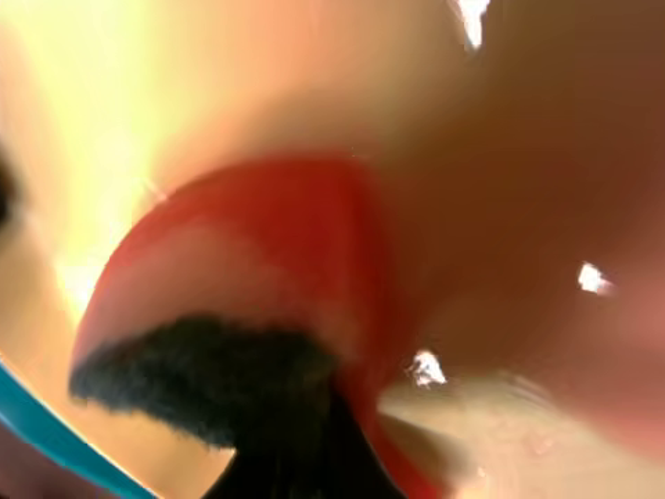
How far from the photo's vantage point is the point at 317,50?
0.061m

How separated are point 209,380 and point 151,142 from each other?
43 millimetres

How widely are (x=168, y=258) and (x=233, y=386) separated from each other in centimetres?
2.5

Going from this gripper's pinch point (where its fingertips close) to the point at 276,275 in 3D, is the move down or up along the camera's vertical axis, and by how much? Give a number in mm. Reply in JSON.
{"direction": "up", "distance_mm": 30}

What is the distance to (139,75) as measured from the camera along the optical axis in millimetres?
72

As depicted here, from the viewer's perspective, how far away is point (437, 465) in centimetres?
10.7

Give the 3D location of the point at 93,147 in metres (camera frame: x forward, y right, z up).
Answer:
(0.084, -0.046, 0.020)

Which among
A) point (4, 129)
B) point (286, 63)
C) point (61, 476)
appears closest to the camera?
point (286, 63)

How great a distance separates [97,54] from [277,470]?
0.233 ft

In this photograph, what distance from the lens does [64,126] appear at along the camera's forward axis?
0.083 metres

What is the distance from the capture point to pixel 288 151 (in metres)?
0.073

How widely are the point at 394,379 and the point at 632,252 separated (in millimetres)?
50

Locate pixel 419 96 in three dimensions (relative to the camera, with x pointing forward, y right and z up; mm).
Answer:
(61, 11, 21)

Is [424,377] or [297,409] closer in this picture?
[297,409]

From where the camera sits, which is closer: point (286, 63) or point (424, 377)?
point (286, 63)

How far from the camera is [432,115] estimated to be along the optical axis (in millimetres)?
62

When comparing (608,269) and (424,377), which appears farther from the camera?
(424,377)

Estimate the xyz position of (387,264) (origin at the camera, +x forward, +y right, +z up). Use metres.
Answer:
(0.081, 0.010, -0.003)

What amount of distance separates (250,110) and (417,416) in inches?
2.87

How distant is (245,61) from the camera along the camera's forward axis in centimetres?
6.5

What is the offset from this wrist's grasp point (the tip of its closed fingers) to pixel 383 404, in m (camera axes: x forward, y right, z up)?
(0.006, 0.017, 0.000)

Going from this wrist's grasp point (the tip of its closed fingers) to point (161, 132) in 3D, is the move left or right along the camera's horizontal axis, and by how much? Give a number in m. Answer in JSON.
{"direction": "left", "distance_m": 0.024}

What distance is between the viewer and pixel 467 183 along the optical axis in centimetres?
6.7

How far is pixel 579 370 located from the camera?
0.258ft

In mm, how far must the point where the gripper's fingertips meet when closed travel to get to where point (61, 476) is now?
233

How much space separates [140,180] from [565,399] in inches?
3.50

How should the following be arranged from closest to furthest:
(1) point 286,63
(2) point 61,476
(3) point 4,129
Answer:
(1) point 286,63 → (3) point 4,129 → (2) point 61,476
